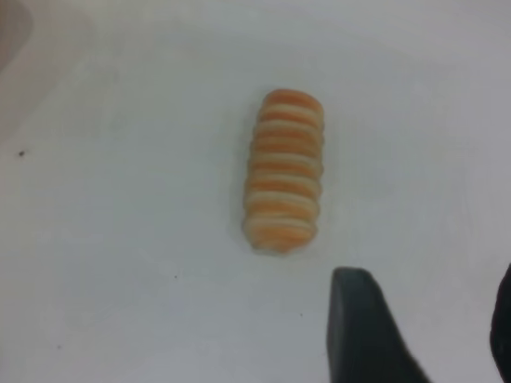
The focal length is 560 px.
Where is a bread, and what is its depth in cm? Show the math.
Position in the image: (286, 168)
Opposite edges: (278, 253), (290, 89)
Size in the image = sqrt((290 - 278)**2 + (253 - 89)**2) = 164 px
Physical size ~ 14.4 cm
Distance from the camera = focal length * physical size / size in the image = 560 * 14.4 / 164 = 49.2 cm
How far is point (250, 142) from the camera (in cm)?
51.4
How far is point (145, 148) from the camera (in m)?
0.508
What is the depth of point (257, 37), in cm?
56.0
